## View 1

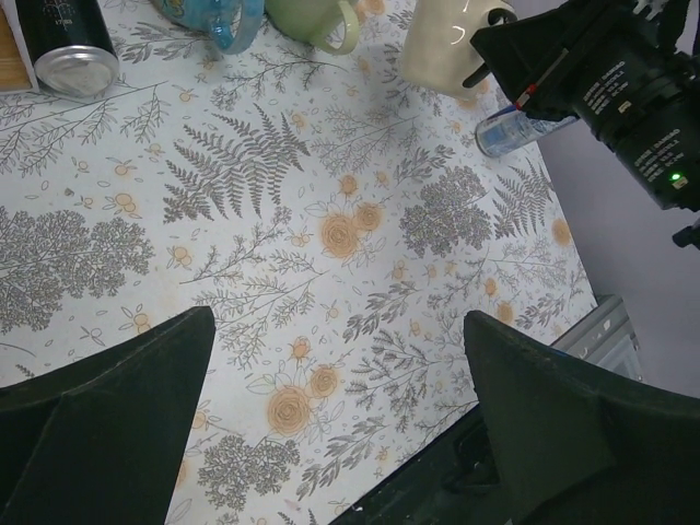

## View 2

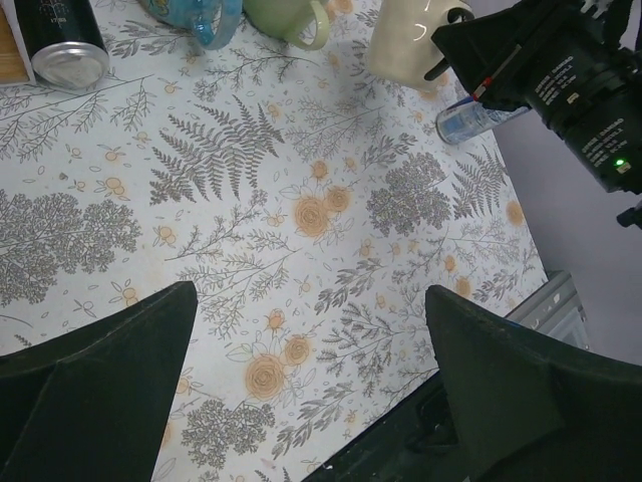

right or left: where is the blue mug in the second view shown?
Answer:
left
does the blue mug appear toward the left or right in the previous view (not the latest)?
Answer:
left
